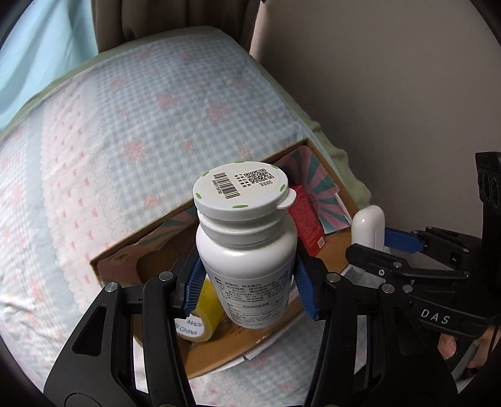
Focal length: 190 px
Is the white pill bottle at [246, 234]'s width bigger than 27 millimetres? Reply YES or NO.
YES
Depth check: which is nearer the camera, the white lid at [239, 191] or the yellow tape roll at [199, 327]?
Looks like the white lid.
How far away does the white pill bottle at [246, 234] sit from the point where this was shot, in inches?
Its depth is about 2.8 inches.
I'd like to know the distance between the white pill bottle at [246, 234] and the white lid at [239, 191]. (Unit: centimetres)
About 1.6 centimetres apart.
